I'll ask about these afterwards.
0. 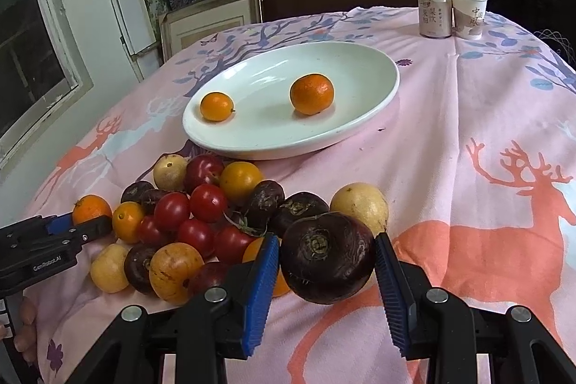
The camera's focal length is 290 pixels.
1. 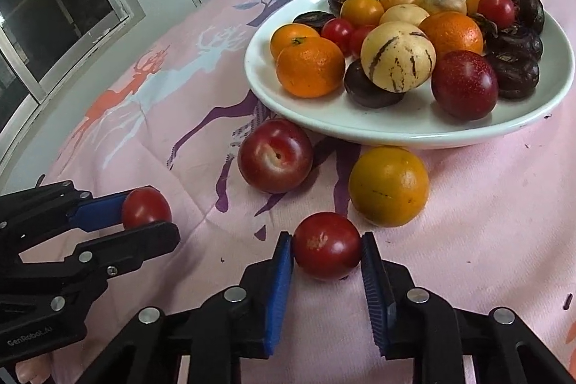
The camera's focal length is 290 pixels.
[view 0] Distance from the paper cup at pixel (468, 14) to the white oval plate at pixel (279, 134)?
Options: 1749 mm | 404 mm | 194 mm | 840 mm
404 mm
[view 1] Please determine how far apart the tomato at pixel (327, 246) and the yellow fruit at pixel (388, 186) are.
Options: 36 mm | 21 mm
36 mm
